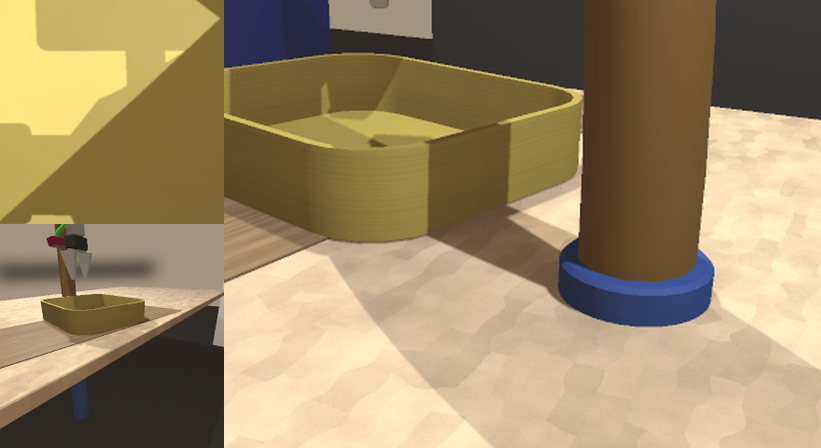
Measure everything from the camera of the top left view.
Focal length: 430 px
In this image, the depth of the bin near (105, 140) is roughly 22.6 cm.
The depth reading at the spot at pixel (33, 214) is 22.7 cm.
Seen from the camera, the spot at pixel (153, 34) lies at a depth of 22.2 cm.
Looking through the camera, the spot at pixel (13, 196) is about 22.4 cm away.
